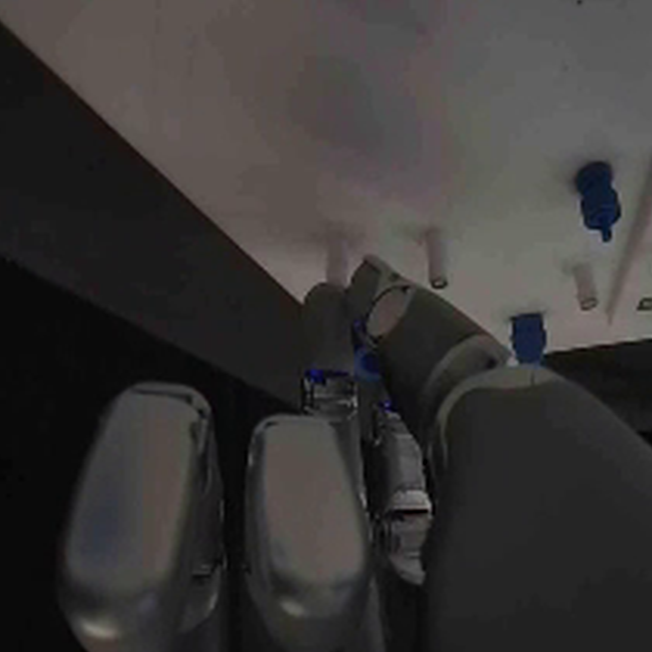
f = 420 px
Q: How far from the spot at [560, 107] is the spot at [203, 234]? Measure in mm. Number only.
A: 134
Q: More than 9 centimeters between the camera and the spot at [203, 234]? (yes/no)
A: yes
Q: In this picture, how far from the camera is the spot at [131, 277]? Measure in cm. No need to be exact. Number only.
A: 20
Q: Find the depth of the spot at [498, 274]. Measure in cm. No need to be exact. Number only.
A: 19
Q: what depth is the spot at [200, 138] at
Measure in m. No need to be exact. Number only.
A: 0.13
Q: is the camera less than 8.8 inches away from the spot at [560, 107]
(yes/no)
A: yes
